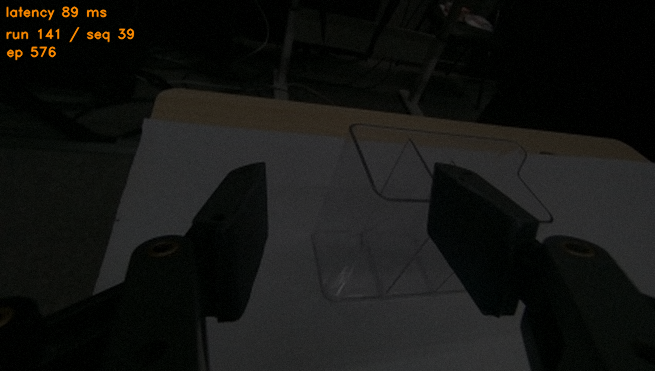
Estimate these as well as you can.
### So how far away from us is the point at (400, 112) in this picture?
about 185cm

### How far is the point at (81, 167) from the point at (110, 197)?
about 16cm

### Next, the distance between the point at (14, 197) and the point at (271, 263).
about 107cm

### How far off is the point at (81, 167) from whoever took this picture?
about 104cm

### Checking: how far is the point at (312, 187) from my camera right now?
about 30cm

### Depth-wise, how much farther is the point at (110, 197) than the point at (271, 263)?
about 76cm

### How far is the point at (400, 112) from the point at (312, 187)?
about 165cm

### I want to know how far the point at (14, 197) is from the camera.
about 91cm

